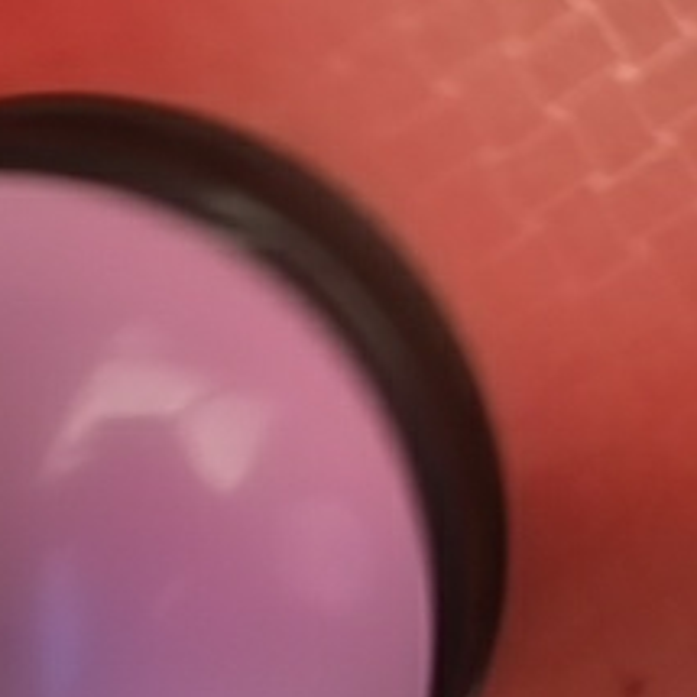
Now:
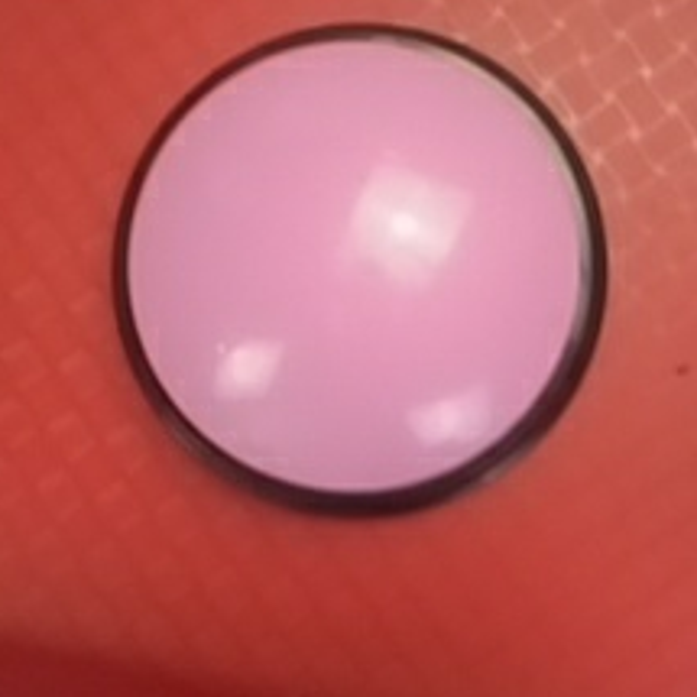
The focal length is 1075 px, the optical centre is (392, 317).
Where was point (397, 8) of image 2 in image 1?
[160, 51]
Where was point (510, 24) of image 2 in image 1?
[359, 88]
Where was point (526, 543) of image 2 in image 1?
out of view
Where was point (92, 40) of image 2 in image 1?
out of view
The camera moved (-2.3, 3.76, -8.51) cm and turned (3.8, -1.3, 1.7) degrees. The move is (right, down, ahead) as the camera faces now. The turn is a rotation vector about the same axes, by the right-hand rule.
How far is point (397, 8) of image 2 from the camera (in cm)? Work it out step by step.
Same point in image 1: (160, 51)
Lens distortion: small
Without the rotation = (160, 51) rotated by (-3.8, 1.3, -1.7) degrees = (182, 133)
Parallax in x = 182 - 397 = -215 px
Pixels from centre = 182 - 392 = -210 px
Depth = (focal length · move right - pixels from centre · move ahead) / parallax = (1075 · (-2.3) - (-210) · (-8.51)) / (-215) = (-2472.5 - 1787.1) / (-215) = -4259.6 / (-215) = 19.8 cm
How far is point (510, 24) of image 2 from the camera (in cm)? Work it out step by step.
Same point in image 1: (359, 88)
Lens distortion: small
Without the rotation = (359, 88) rotated by (-3.8, 1.3, -1.7) degrees = (378, 162)
Parallax in y = 162 - 24 = 138 px
Pixels from centre = 162 - 317 = -155 px
Depth = (focal length · move down - pixels from centre · move ahead) / parallax = (1075 · 3.76 - (-155) · (-8.51)) / 138 = (4042 - 1319.05) / 138 = 2722.95 / 138 = 19.7 cm
